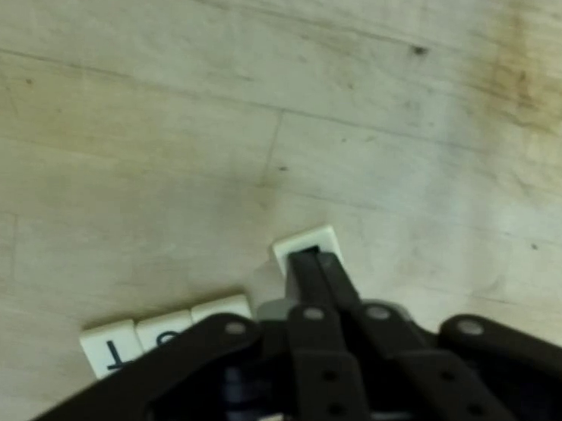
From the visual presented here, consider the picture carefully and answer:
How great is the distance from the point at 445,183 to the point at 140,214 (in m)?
0.090

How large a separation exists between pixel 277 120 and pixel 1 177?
0.081 m

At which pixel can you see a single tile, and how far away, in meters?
(296, 242), 0.173 meters

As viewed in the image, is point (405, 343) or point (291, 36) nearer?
point (405, 343)

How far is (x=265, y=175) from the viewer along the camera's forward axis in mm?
163

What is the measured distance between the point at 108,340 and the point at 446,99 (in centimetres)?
12.4

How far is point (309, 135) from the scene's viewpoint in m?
0.160

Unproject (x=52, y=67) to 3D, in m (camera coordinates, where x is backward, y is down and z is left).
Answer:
(-0.143, -0.038, 0.061)

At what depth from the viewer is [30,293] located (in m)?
0.168

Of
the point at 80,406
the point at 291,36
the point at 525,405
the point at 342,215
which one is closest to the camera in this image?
the point at 80,406

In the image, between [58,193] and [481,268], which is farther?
[481,268]

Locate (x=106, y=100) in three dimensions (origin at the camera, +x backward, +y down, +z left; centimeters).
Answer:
(-14.8, -3.0, 4.7)

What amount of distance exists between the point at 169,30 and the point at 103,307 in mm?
88

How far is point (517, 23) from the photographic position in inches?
6.17

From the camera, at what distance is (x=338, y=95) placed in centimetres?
15.7

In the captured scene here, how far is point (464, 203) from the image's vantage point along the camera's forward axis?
17.6cm

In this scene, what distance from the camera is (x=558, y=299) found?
19.4 centimetres

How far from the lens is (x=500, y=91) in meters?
0.163
